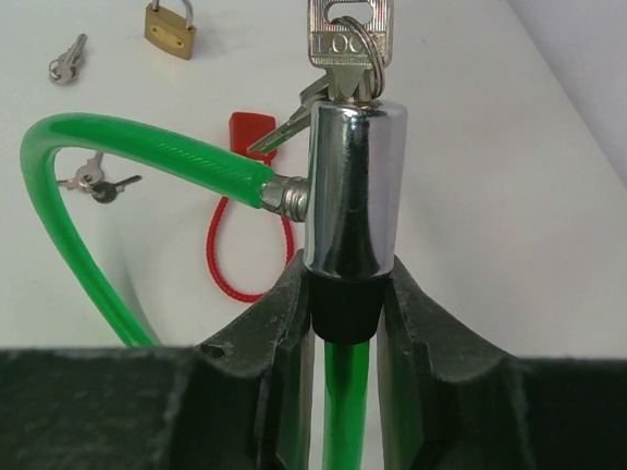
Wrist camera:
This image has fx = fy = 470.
Measured left/right from the fingertips, the key at (x=63, y=66) sits 200 mm left.
Measured left/right from the fingertips, the small brass padlock sits 136 mm left.
The distance between the camera and the key at (x=63, y=66) comes out to 323 mm.
The along-axis distance from the fingertips to the small brass padlock works out to 243 mm.
